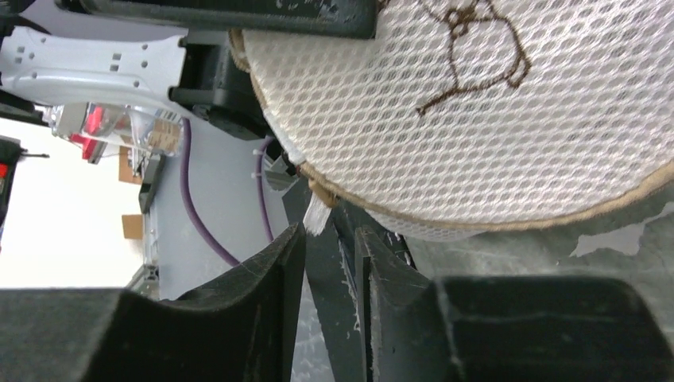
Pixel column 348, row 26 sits 10.9 centimeters from the camera.
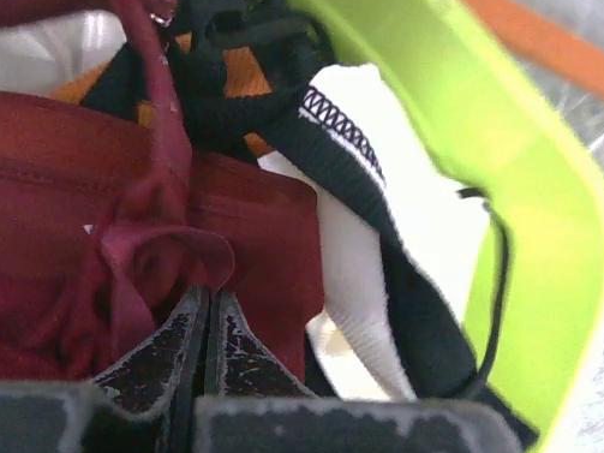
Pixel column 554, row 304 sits 24.8 centimeters from the camera.
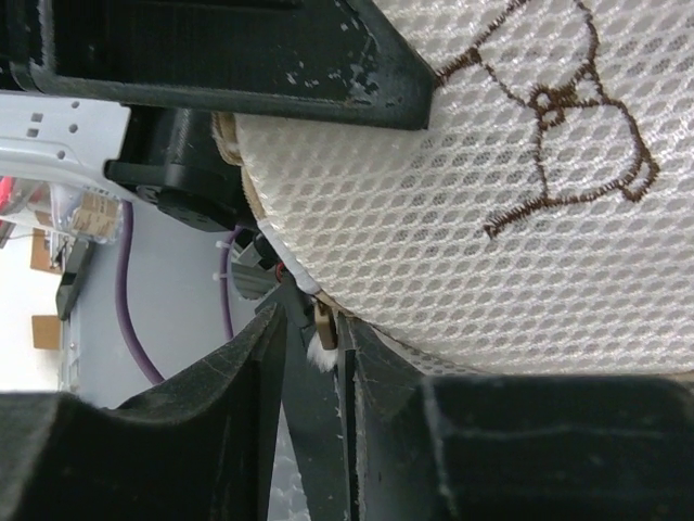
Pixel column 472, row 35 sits 10.1 centimeters from the camera.
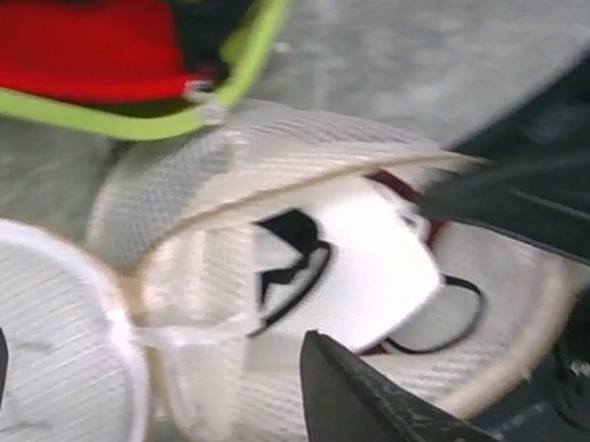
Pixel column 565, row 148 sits 26.6 centimeters from the camera.
